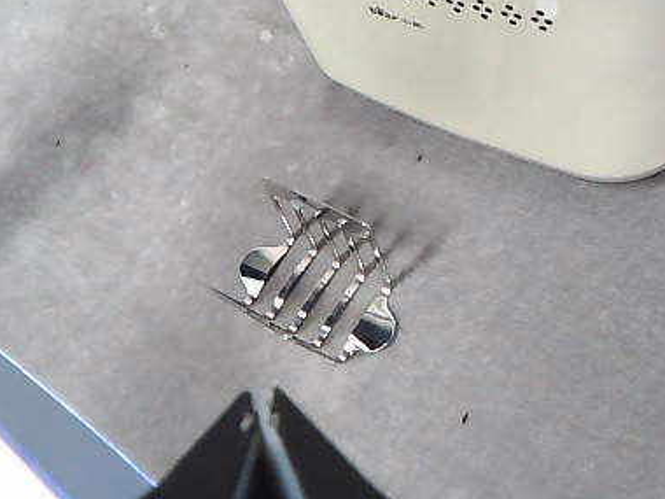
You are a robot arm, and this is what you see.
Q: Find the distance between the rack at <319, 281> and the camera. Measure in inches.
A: around 19.1 inches
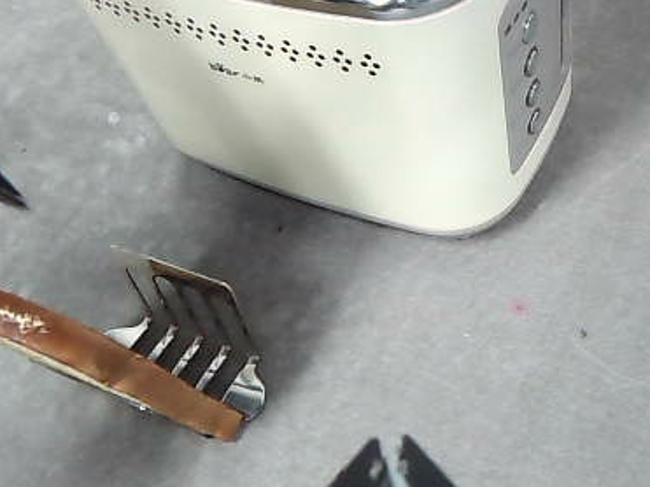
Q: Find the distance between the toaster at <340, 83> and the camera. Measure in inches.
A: around 14.3 inches
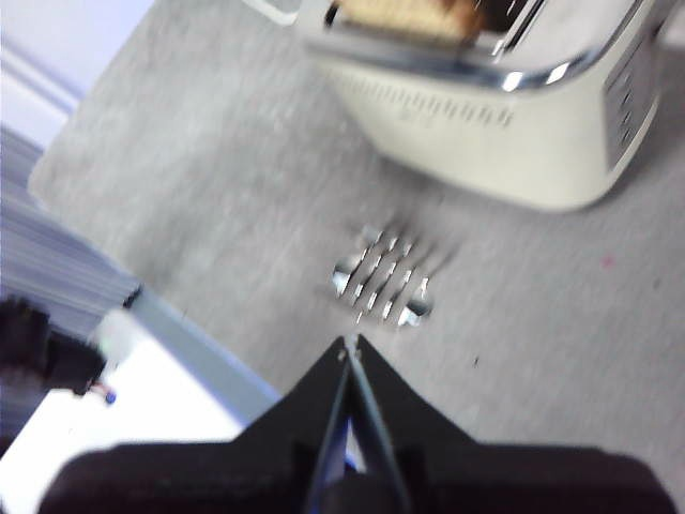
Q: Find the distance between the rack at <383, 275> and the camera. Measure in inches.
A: around 18.6 inches
